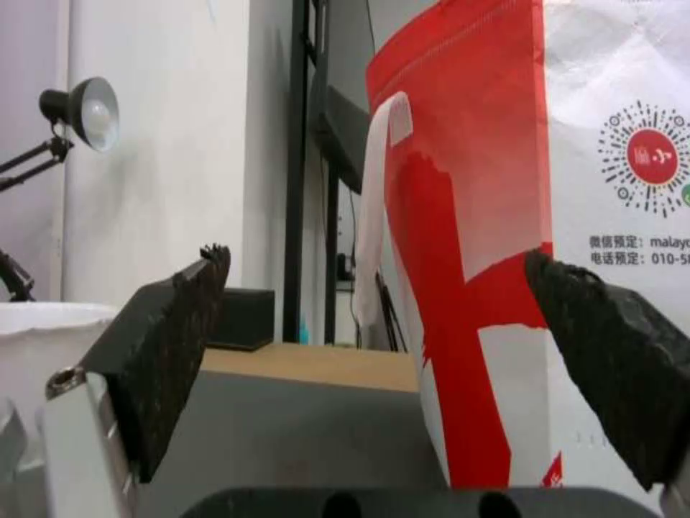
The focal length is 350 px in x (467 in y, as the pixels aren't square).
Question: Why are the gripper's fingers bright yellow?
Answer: They're actually black.

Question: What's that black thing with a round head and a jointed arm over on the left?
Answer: It's an adjustable desk lamp.

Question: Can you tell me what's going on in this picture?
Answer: Two dark gripper fingers reach over a grey and wooden surface toward a large red and white bag, with a black lamp off to the left.

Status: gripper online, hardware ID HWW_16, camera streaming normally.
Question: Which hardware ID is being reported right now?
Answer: HWW_16

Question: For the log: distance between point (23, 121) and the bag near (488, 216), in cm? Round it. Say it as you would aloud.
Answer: one hundred twenty-nine centimetres

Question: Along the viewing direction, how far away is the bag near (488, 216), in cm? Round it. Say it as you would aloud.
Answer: twenty centimetres

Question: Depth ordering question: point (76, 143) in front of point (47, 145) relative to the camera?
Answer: no

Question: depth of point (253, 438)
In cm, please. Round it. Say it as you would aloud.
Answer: thirty-nine centimetres

